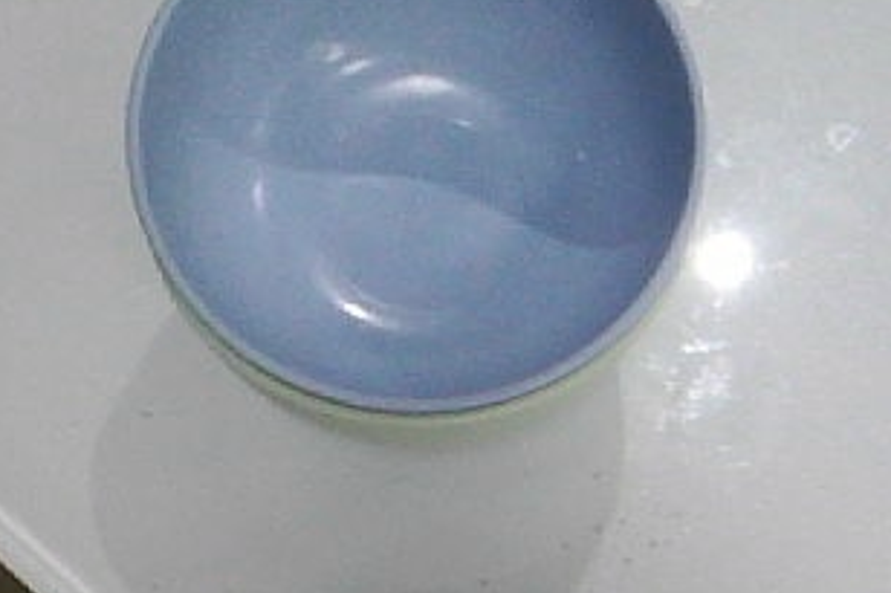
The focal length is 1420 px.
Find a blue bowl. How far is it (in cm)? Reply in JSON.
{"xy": [415, 91], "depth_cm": 39.4}
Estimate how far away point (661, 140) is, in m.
0.353
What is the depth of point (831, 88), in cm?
43.4
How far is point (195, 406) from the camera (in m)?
0.391
